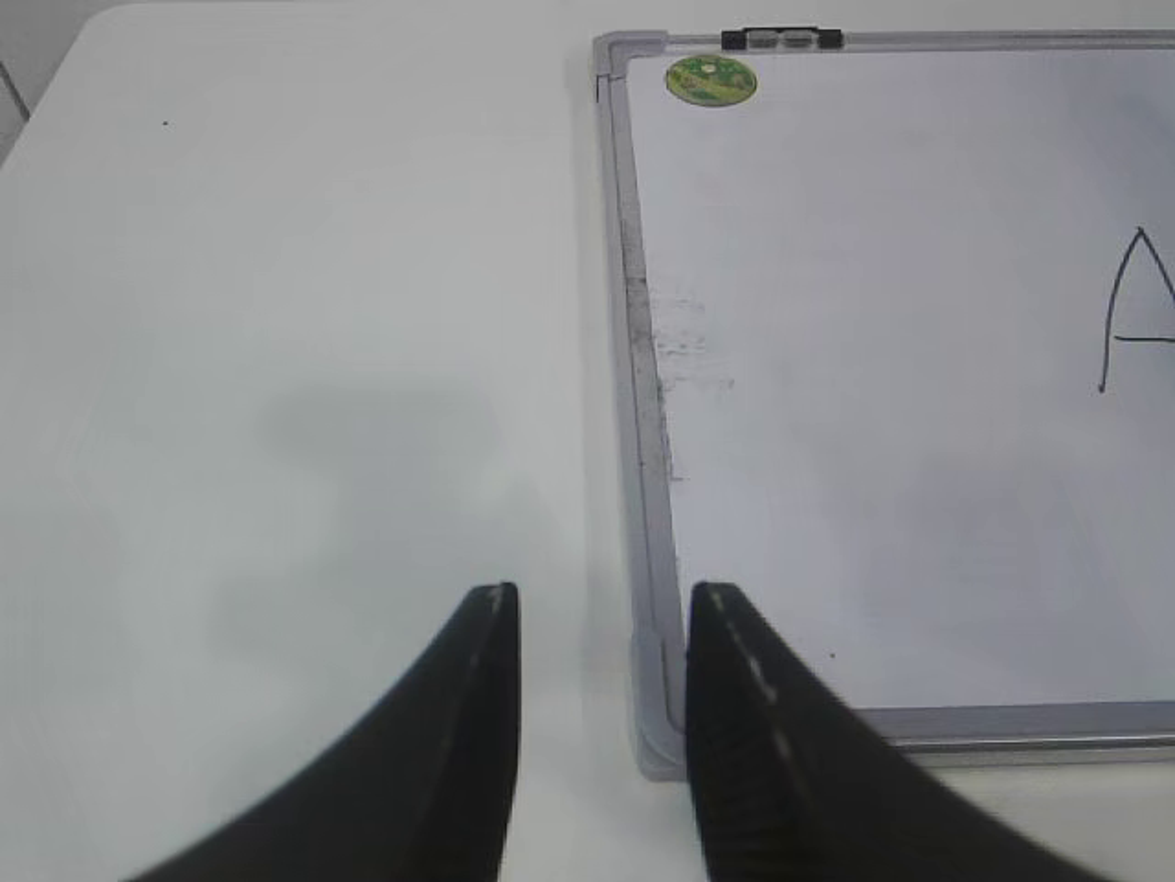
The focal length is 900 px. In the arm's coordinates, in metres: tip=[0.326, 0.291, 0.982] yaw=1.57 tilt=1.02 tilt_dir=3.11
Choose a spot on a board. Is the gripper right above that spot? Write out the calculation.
Board: at (900, 405)
Going straight down, the gripper lands: below the picture
Gap right in the picture ≈ 0.143 m
Gap up in the picture ≈ 0.198 m
Picture right, in the arm's axes = (cos(yaw), sin(yaw)) = (cos(1.57), sin(1.57)) = (0.001, 1.000)
Picture up, in the arm's axes = (-sin(yaw), cos(yaw)) = (-1.000, 0.001)
Move = gap right × picture right + gap up × picture up = 0.143 × (0.001, 1.000) + 0.198 × (-1.000, 0.001) = (-0.198, 0.143) m
Target = tip + move = (0.326, 0.291) + (-0.198, 0.143) = (0.128, 0.434) m
Length of the move = √((-0.198)² + 0.143²) = 0.244 m
Lined up (within 0.02 m)? 0.244 ≥ 0.02, so no
